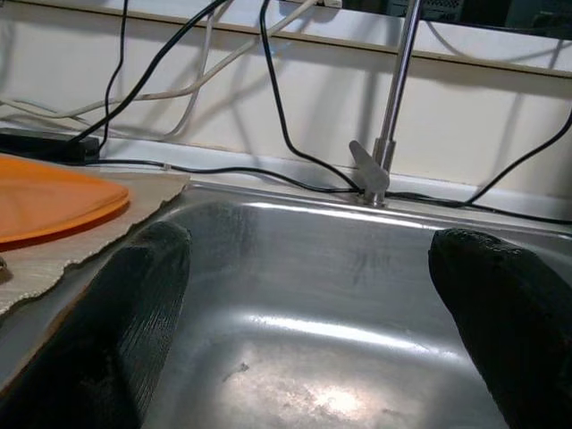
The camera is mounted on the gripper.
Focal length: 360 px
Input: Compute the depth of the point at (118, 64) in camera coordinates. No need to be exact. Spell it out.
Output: Twenty inches
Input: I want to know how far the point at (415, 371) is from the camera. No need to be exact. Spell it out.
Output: Eighteen inches
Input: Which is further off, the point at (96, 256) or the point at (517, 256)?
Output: The point at (96, 256)
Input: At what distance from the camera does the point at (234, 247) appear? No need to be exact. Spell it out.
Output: Eighteen inches
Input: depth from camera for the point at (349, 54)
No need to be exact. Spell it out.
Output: Nineteen inches
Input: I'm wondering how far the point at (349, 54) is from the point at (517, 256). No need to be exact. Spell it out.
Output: Nineteen inches
